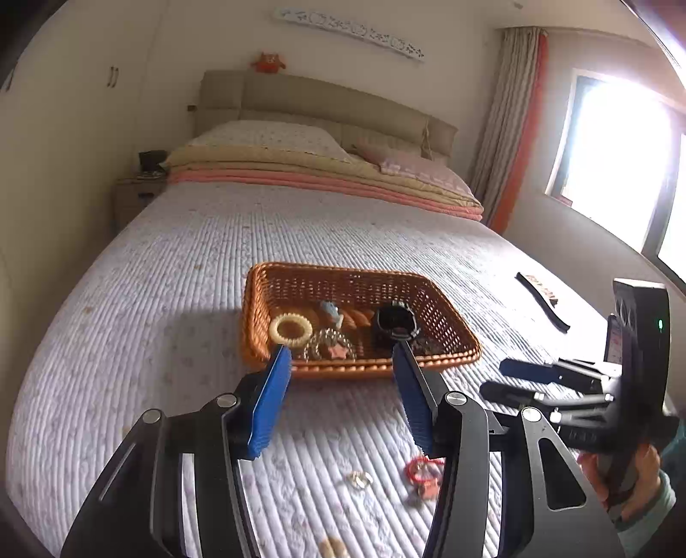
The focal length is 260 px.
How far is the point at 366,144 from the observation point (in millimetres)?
1427

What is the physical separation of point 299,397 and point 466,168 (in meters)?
2.45

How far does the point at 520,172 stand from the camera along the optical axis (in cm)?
165.3

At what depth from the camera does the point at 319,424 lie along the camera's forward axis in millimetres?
240

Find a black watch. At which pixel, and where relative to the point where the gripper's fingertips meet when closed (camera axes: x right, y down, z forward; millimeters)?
(392, 324), offset (66, 18, 214)

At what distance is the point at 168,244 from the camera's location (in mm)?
457

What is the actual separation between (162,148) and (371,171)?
4.753 feet

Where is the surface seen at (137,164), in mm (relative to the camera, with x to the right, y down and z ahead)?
(-1428, -832, 1272)

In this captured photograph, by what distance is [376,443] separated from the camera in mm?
233

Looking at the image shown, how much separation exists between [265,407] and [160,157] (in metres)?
1.93

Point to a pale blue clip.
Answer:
(331, 310)

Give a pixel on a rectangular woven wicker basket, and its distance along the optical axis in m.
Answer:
[446,317], 0.366 m

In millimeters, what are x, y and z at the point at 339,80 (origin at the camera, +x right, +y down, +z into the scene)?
(-27, -1410, 1434)

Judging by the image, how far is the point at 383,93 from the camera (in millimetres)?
1557

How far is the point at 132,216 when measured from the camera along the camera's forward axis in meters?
1.20

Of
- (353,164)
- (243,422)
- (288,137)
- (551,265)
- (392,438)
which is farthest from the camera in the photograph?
(551,265)

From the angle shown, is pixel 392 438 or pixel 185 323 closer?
pixel 392 438

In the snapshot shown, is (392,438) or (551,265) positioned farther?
(551,265)

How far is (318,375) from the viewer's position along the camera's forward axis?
0.745 ft

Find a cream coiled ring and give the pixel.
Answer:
[290, 329]

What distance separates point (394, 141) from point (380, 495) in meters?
1.92

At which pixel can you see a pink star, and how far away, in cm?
[332, 349], 29.0 cm
